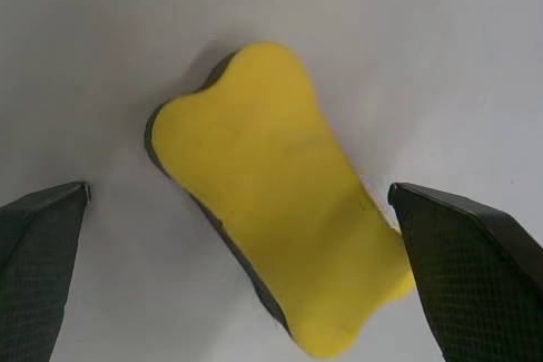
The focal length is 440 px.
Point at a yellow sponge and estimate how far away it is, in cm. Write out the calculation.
Pixel: (247, 143)
Edges: (230, 245), (345, 156)
Size in pixels = sqrt((345 - 230)^2 + (245 - 156)^2) = 145 px
Real size: about 3.4 cm
Distance = focal length * real size / size in pixels = 440 * 3.4 / 145 = 10.3 cm
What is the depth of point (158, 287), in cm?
10.8
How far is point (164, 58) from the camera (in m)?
0.10
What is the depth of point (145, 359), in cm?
10.8
